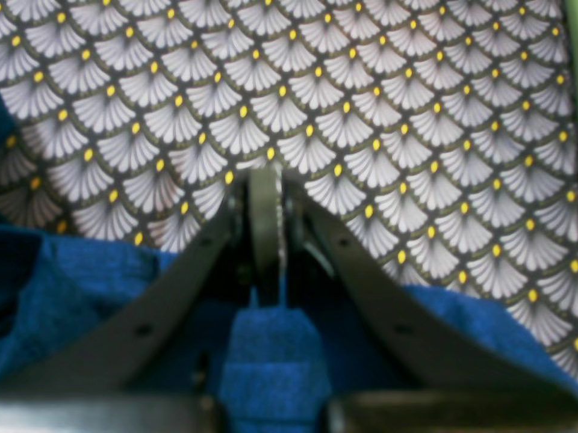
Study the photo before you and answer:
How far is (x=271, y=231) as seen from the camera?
0.09 m

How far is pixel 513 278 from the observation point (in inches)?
7.19

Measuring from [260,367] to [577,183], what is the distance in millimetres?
208

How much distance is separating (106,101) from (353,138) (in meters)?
0.14

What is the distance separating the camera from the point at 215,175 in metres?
0.17

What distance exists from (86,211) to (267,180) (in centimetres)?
11.4

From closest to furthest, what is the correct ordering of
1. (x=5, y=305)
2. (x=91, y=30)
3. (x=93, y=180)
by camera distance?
1. (x=5, y=305)
2. (x=93, y=180)
3. (x=91, y=30)

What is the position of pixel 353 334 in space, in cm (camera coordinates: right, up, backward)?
(1.3, -2.4, -6.8)

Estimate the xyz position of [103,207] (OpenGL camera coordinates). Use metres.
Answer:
(-0.094, 0.004, -0.163)

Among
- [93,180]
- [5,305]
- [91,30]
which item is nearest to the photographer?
[5,305]

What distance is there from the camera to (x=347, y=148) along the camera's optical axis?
0.19m

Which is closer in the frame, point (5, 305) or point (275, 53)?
point (5, 305)

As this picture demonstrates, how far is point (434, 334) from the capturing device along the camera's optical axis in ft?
0.19

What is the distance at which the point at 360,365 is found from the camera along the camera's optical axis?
6.8cm

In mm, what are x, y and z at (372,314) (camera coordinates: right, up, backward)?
(16, -18, -62)

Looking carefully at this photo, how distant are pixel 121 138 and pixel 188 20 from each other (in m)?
0.09

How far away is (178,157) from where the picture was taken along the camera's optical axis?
0.572 ft

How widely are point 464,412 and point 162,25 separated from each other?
22.9 cm

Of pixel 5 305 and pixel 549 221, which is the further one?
pixel 549 221

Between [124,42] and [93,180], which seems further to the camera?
[124,42]

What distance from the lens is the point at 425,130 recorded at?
7.88 inches

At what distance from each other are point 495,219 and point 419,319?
16.0 cm

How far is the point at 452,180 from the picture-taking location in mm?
194
